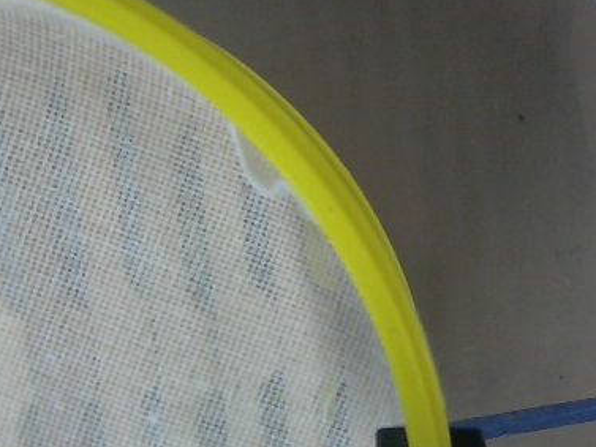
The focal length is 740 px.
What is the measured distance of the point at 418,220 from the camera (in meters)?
0.299

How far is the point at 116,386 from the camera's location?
0.588 feet

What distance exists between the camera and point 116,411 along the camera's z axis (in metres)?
0.180

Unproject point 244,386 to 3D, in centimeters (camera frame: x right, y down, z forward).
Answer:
(-1.2, 3.7, 17.1)

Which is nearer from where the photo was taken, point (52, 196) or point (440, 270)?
point (52, 196)

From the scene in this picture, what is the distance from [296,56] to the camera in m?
0.296

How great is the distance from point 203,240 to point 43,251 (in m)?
0.038

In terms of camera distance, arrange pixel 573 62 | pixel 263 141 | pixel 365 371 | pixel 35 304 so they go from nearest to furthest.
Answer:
pixel 263 141 → pixel 365 371 → pixel 35 304 → pixel 573 62

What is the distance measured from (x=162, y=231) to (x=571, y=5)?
204 mm

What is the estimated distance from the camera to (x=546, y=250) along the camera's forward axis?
297mm

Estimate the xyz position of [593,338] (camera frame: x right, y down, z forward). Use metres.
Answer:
(0.124, 0.049, 0.299)

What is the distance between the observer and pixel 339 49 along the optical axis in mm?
295

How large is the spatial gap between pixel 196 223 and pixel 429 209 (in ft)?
0.499

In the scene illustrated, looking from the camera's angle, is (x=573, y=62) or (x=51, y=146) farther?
(x=573, y=62)

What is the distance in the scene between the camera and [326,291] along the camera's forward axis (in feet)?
0.520

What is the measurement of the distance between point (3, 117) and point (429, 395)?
0.361ft

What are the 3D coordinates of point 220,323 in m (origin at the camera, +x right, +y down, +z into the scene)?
(-0.017, 0.023, 0.171)

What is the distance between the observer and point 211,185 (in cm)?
16.3

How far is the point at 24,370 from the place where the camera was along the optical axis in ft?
0.600

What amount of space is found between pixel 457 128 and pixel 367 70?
0.044m

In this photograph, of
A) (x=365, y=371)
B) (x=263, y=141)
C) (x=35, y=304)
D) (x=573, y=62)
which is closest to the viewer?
(x=263, y=141)

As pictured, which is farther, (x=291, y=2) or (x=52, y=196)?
(x=291, y=2)
